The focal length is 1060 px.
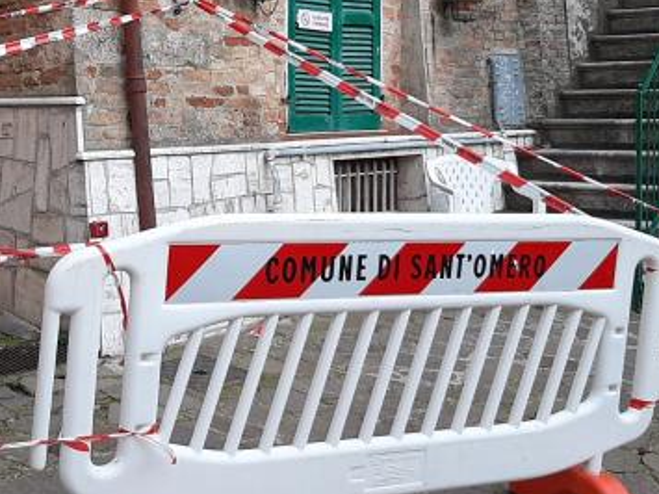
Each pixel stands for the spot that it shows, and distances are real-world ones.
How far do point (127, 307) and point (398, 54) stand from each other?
5696mm

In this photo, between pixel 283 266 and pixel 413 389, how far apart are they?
0.69 meters

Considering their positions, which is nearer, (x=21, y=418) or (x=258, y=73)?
(x=21, y=418)

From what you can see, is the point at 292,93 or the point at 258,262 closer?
the point at 258,262

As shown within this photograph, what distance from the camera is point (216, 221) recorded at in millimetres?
2820

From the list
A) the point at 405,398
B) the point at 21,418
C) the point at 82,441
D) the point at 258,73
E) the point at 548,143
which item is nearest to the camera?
the point at 82,441

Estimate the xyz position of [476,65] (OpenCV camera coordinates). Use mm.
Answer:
(1186, -1486, 8839)

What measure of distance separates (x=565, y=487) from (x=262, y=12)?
373cm

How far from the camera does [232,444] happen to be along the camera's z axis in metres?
3.06

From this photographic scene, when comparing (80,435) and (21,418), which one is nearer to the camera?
(80,435)

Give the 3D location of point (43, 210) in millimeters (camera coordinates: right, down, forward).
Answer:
(-1535, -187, 5601)

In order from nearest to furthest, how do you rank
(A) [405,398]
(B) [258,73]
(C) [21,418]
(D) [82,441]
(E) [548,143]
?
(D) [82,441], (A) [405,398], (C) [21,418], (B) [258,73], (E) [548,143]

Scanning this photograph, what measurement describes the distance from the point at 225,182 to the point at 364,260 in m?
3.36

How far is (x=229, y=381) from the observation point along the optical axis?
5.09 m

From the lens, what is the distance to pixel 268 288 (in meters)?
2.97

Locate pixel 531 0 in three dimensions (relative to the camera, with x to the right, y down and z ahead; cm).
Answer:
(174, -214, 939)

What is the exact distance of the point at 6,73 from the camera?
5.77 m

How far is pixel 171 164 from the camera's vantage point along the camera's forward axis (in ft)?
19.6

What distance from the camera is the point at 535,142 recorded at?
9.40 meters

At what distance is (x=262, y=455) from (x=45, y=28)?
3261 millimetres

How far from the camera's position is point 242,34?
6.11m

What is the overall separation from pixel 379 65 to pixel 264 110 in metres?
1.44

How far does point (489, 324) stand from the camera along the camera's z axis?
354 centimetres
